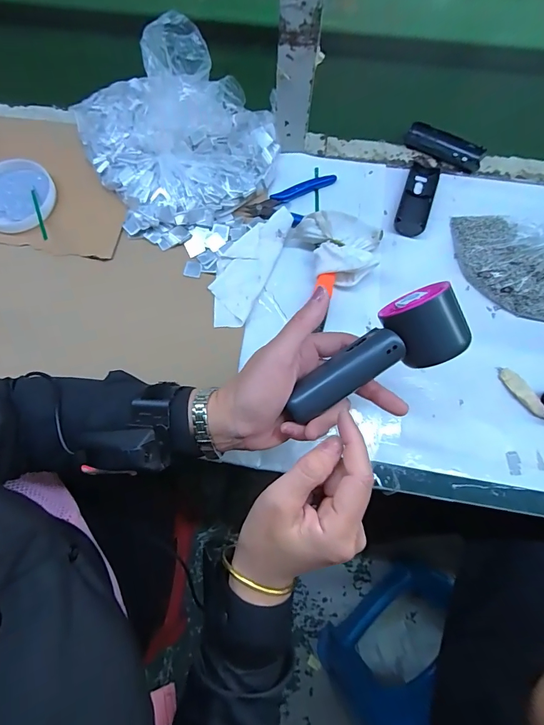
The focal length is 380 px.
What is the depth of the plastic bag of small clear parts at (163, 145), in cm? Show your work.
Endpoints: (110, 85), (229, 225)
True span ≈ 22.1 cm
Span in pixels = √((229 - 110)² + (225 - 85)²) = 184 px
Depth = focal length · true span / span in pixels = 380 · 22.1 / 184 = 45.6 cm
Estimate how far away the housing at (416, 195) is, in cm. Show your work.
Endpoints: (429, 166), (409, 237)
True span ≈ 9.4 cm
Span in pixels = √((429 - 409)² + (237 - 166)²) = 74 px
Depth = focal length · true span / span in pixels = 380 · 9.4 / 74 = 48.3 cm
